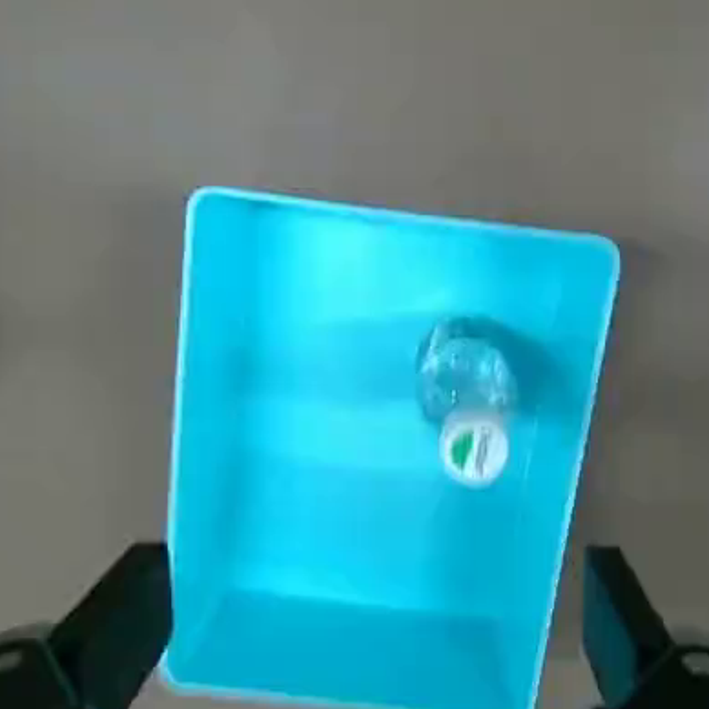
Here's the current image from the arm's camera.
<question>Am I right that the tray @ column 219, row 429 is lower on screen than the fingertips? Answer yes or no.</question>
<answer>no</answer>
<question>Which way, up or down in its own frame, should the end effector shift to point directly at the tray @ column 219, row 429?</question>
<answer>down</answer>
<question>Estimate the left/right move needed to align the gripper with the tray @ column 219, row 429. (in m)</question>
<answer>left: 0.13 m</answer>
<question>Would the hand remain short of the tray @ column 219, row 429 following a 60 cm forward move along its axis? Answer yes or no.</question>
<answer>no</answer>
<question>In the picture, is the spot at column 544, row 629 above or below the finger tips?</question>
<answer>below</answer>
